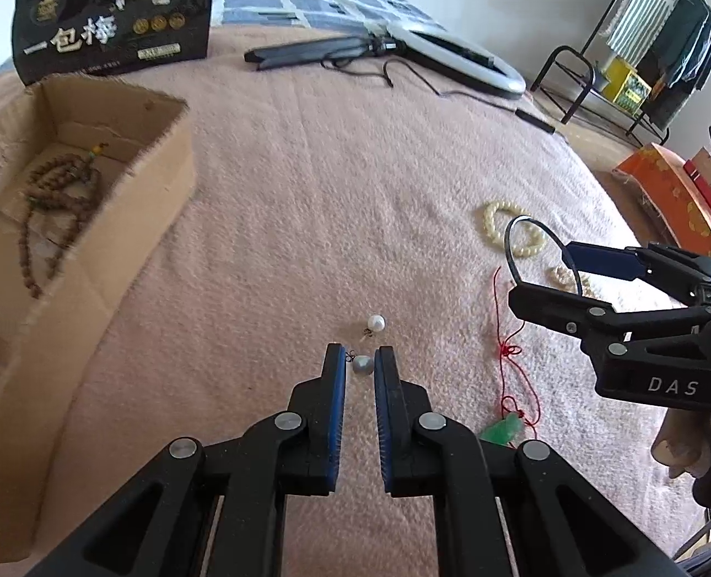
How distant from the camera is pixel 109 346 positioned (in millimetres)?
133

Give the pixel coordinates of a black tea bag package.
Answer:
(114, 10)

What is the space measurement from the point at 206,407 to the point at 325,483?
91 millimetres

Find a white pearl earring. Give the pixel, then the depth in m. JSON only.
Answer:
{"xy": [375, 322], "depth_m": 0.173}

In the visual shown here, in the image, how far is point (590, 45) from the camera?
123.3cm

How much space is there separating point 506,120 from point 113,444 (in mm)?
494

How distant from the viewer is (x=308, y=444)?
3.01 inches

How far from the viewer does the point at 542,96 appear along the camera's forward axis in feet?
4.993

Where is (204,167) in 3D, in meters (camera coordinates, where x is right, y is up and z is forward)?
(-0.103, 0.081, 0.204)

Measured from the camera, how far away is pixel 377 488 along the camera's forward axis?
138 mm

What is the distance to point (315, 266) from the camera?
0.188m

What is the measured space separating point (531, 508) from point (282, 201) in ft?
0.659

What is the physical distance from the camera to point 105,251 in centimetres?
11.2

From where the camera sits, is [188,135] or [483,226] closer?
[188,135]

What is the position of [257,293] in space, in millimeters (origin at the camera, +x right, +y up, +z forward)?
(-51, -3, 171)

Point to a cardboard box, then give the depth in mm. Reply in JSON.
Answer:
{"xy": [157, 186], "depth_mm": 137}

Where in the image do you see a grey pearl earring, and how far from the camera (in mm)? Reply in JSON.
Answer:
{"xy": [361, 365], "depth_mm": 163}

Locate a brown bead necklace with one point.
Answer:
[50,203]

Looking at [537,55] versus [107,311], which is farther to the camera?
[537,55]

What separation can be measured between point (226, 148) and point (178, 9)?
199 millimetres

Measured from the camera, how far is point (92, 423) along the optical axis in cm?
11.3

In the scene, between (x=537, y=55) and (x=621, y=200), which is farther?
(x=537, y=55)
